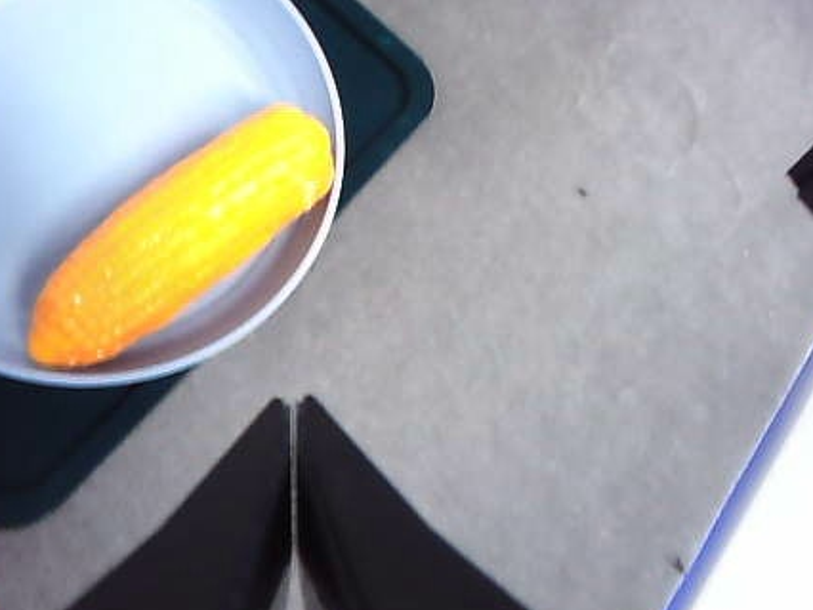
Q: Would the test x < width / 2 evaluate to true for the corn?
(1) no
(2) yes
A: 2
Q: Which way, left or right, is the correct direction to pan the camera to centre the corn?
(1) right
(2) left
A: 2
